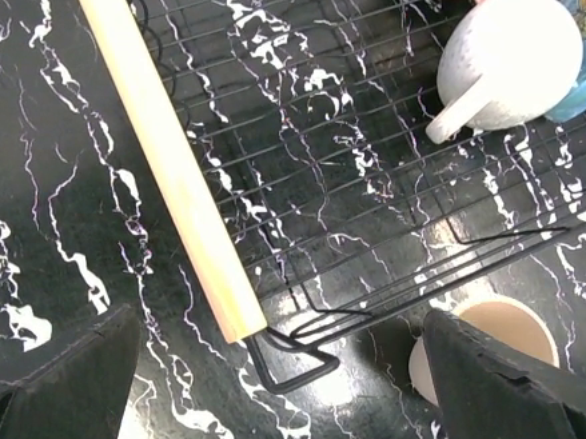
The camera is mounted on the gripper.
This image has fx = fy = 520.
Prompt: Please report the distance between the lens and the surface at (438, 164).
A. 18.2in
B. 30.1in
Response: A

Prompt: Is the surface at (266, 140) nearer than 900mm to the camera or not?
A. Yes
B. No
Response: A

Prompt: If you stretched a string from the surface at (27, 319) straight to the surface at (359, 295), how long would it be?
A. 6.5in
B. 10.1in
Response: B

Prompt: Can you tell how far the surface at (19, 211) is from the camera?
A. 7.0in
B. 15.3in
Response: B

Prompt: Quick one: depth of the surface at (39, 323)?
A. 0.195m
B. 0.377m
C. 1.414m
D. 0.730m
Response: B

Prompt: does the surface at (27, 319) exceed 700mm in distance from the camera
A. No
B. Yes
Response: A

